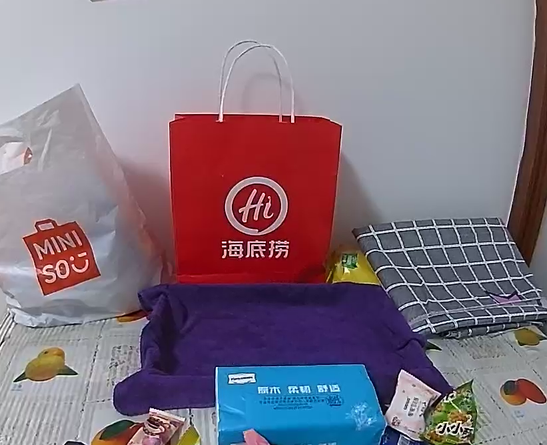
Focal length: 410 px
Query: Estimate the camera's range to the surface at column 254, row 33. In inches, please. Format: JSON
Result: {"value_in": 23.9}
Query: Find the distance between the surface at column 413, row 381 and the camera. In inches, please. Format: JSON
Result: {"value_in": 16.2}
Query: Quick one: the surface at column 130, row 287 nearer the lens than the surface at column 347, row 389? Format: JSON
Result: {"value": false}
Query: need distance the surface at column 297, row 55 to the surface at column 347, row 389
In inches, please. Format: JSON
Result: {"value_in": 20.1}
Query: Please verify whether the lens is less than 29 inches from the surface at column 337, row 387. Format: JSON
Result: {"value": true}
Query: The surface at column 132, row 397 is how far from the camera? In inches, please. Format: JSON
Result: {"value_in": 14.9}
